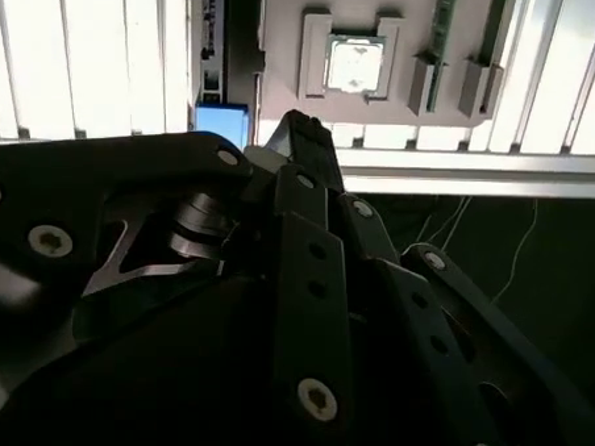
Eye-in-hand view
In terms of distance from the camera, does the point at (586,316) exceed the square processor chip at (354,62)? yes
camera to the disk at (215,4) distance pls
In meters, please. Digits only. 0.180
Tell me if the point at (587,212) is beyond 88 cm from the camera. yes
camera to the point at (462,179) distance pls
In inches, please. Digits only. 16.0
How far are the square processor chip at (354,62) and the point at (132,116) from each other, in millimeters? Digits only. 157
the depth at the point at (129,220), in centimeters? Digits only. 9.7
